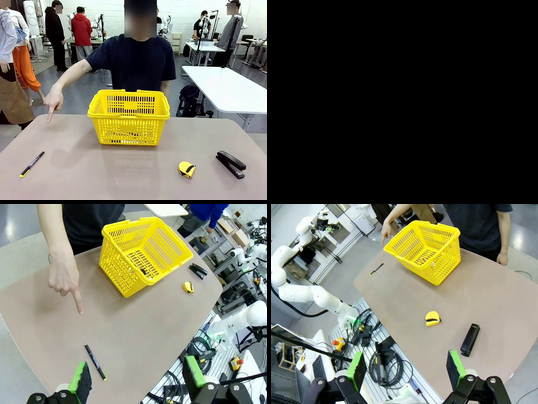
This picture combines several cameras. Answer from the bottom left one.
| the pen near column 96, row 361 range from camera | 518 mm. |
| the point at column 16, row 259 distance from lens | 1418 mm. |
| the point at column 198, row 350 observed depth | 949 mm. |
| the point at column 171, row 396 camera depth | 719 mm. |
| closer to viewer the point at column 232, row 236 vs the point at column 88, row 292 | The point at column 88, row 292. |
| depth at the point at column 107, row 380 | 514 mm. |
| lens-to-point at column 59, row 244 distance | 400 mm. |
